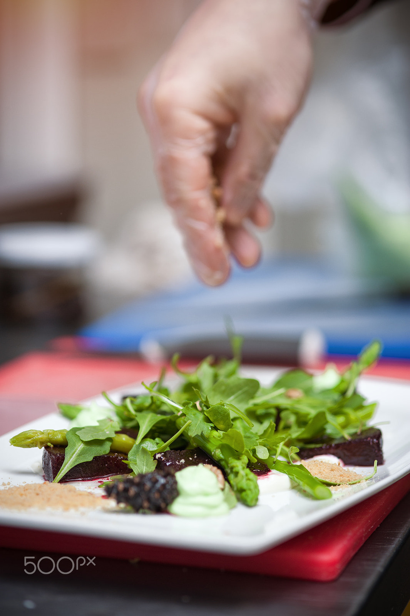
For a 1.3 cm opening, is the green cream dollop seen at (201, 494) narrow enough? no
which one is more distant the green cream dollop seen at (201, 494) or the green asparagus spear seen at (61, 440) It's the green asparagus spear.
